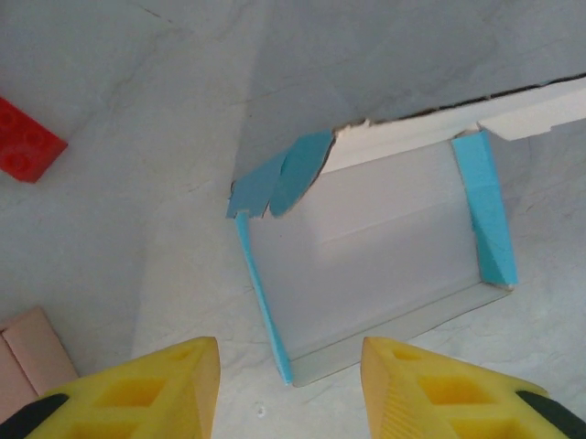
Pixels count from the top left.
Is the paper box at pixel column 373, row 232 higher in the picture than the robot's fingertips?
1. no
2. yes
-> 2.
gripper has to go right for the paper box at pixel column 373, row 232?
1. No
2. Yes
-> 2.
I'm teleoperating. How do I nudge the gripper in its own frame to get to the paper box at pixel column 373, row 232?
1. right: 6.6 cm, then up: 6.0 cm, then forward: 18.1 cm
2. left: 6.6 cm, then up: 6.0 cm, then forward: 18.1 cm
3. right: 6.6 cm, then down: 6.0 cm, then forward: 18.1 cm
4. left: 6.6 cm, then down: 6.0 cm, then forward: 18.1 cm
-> 3.
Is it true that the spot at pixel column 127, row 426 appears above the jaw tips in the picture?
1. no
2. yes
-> 1.
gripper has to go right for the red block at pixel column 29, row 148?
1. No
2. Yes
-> 1.
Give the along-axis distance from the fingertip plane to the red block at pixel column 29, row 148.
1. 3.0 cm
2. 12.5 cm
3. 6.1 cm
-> 2.
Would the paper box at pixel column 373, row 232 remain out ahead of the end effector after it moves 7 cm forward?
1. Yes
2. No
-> 1.
